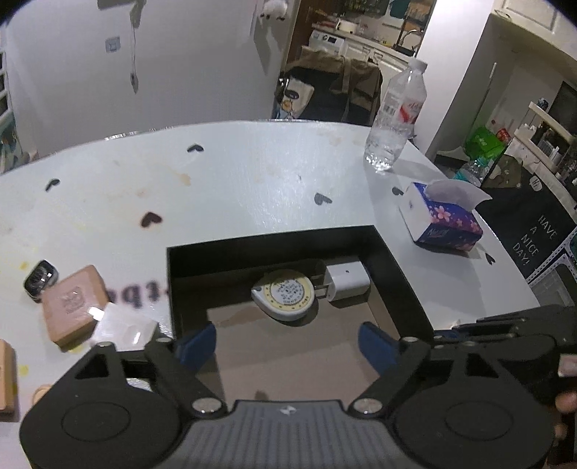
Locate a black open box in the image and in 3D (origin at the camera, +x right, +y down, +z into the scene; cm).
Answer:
(273,245), at (-1.3, 1.0, 24.6)

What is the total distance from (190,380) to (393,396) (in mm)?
58

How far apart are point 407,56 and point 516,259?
59.94 inches

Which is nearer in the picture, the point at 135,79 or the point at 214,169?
the point at 214,169

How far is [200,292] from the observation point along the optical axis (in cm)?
25.4

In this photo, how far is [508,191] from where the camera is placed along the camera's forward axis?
1.162m

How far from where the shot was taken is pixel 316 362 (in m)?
0.229

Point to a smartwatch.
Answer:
(40, 279)

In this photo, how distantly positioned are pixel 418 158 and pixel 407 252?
34.1cm

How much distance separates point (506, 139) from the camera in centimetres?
130.2

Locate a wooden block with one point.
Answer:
(3, 376)

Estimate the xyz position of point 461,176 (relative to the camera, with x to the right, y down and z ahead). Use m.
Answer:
(1.047, -0.381, 1.402)

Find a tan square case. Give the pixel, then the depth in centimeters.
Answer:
(74, 307), 19.7 centimeters

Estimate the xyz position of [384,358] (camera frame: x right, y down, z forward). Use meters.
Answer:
(0.042, 0.053, 0.104)

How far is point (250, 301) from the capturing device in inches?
10.21

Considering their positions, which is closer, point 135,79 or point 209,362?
point 209,362

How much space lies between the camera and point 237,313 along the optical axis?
248 mm

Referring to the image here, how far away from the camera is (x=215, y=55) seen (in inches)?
33.69

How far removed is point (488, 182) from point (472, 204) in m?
1.329

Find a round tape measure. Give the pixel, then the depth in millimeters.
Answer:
(286, 294), 253 millimeters

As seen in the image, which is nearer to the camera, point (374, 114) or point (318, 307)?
point (318, 307)

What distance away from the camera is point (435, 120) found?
1.464 metres

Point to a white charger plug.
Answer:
[346, 281]
